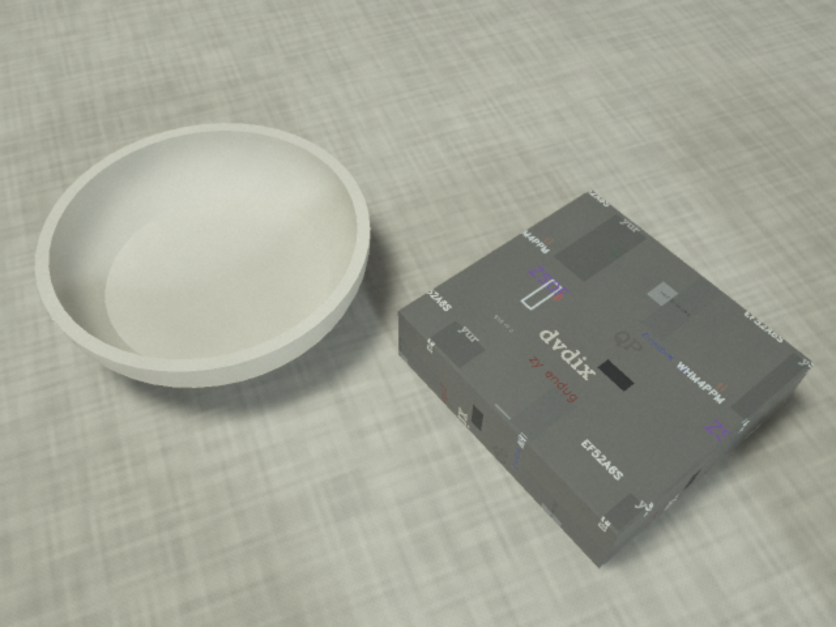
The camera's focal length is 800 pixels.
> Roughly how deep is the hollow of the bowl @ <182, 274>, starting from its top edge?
22 mm.
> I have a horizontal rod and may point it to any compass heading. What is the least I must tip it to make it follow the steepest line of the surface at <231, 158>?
67 degrees.
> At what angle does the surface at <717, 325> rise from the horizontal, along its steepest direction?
0 degrees.
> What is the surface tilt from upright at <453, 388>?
0 degrees.
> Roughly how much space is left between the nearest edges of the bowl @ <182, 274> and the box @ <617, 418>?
15 mm.
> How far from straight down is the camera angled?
36 degrees.
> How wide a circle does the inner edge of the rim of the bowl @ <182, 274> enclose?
96 mm.
